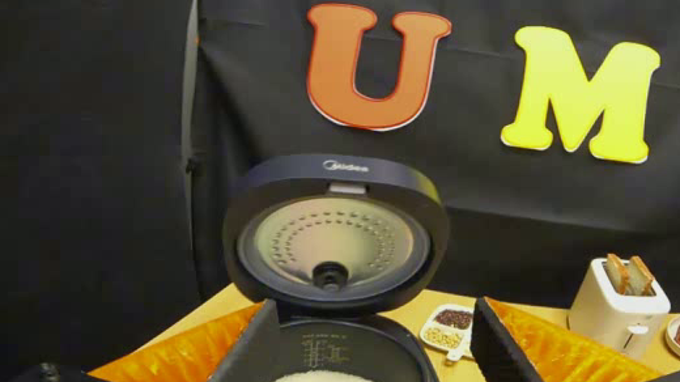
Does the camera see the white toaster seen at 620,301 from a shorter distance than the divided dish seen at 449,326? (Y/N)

Y.

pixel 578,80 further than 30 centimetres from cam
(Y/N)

Y.

